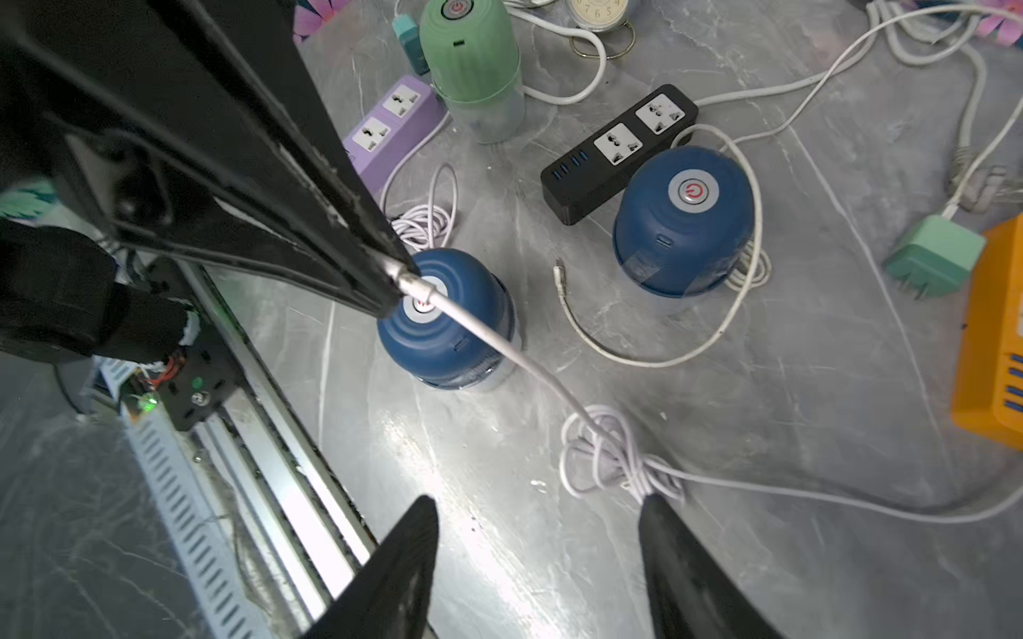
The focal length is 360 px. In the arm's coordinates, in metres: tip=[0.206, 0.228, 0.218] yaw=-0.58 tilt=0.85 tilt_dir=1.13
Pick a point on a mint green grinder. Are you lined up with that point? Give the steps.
Mint green grinder: at (470, 49)
Going straight down, the gripper lands at: (570, 481)
Gap right in the picture ≈ -0.068 m
Gap up in the picture ≈ 0.315 m
Picture right, in the arm's axes = (cos(yaw), sin(yaw)) = (cos(-0.58), sin(-0.58)) = (0.836, -0.548)
Picture up, in the arm's axes = (-sin(yaw), cos(yaw)) = (0.548, 0.836)
Move = gap right × picture right + gap up × picture up = -0.068 × (0.836, -0.548) + 0.315 × (0.548, 0.836) = (0.116, 0.301) m
Goal = tip + move = (0.206, 0.228) + (0.116, 0.301) = (0.322, 0.529) m
Distance to move = √(0.116² + 0.301²) = 0.323 m
Lined up (within 0.02 m)? 0.323 ≥ 0.02, so no
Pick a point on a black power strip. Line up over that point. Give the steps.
Black power strip: at (584, 178)
Going straight down, the gripper lands at: (570, 481)
Gap right in the picture ≈ 0.022 m
Gap up in the picture ≈ 0.243 m
Picture right, in the arm's axes = (cos(yaw), sin(yaw)) = (cos(-0.58), sin(-0.58)) = (0.836, -0.548)
Picture up, in the arm's axes = (-sin(yaw), cos(yaw)) = (0.548, 0.836)
Move = gap right × picture right + gap up × picture up = 0.022 × (0.836, -0.548) + 0.243 × (0.548, 0.836) = (0.152, 0.191) m
Goal = tip + move = (0.206, 0.228) + (0.152, 0.191) = (0.358, 0.419) m
Distance to move = √(0.152² + 0.191²) = 0.244 m
Lined up before the move (within 0.02 m)? 0.244 ≥ 0.02, so no
